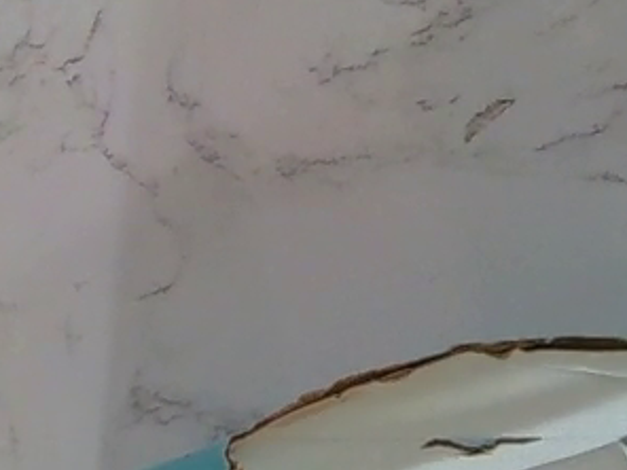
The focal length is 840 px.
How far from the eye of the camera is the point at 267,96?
0.817 ft

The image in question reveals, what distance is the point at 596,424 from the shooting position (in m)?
0.197

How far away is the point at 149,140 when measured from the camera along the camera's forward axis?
0.903 feet

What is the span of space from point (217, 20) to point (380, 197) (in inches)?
3.18

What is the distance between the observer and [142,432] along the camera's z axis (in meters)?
0.274

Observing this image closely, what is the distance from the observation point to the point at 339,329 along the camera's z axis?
0.234 metres

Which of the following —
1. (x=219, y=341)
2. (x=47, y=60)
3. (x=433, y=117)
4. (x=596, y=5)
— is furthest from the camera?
(x=47, y=60)

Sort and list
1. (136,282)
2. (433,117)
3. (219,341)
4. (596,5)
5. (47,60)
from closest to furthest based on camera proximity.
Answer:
(596,5) < (433,117) < (219,341) < (136,282) < (47,60)

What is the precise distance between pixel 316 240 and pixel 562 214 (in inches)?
2.65

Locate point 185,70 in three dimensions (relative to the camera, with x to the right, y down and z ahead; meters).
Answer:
(-0.041, -0.053, 0.267)

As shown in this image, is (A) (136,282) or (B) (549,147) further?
(A) (136,282)

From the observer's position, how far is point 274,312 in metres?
0.247

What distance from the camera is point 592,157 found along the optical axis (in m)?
0.200

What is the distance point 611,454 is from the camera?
19.5cm

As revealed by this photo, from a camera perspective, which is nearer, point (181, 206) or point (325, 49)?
point (325, 49)

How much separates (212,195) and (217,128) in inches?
0.83

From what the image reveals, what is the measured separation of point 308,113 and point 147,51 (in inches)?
2.74

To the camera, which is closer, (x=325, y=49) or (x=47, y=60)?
(x=325, y=49)

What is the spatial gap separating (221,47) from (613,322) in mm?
138

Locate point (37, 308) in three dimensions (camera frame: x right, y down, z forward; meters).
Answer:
(-0.105, 0.028, 0.306)

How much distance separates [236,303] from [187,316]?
0.81 inches

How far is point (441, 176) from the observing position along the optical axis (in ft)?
0.719

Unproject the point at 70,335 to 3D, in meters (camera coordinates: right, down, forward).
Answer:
(-0.089, 0.037, 0.295)
